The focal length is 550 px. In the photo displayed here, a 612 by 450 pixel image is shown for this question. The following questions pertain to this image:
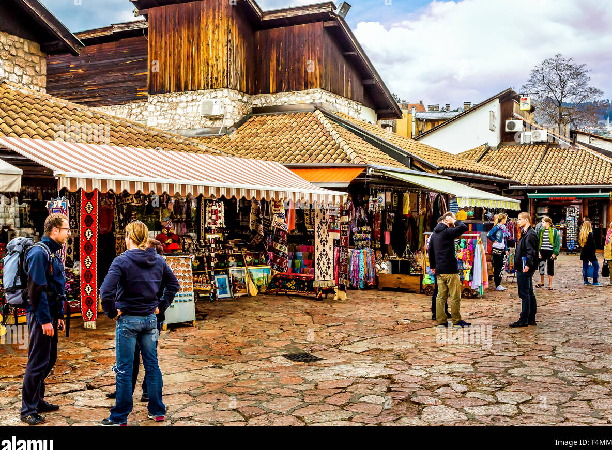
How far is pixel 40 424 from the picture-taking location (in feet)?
14.9

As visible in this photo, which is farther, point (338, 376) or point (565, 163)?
point (565, 163)

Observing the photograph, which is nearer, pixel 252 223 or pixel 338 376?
pixel 338 376

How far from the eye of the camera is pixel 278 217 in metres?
12.3

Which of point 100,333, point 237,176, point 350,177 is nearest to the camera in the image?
point 100,333

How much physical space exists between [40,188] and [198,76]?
7.43m

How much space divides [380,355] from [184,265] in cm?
361

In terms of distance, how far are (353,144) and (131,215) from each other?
5.90m

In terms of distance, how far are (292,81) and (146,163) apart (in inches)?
354

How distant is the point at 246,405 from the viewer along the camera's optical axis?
5.08 meters

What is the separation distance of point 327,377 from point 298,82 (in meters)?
12.3

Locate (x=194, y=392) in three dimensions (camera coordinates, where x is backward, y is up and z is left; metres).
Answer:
(-5.46, -1.68, 1.11)

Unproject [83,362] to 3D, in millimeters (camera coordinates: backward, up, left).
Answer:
(-6536, -1640, 2655)

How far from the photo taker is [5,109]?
394 inches

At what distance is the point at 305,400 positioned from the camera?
5.25 metres

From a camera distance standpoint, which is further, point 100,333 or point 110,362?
point 100,333

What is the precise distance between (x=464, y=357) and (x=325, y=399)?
2.36 meters

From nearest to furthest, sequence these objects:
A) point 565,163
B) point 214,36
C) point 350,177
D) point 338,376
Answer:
point 338,376, point 350,177, point 214,36, point 565,163

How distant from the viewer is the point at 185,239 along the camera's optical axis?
37.5ft

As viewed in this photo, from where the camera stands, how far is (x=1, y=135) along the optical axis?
851 cm

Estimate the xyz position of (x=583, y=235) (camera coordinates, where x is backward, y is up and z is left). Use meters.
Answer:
(-13.61, -0.27, -6.95)

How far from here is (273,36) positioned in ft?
56.6

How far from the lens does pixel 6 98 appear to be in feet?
35.0
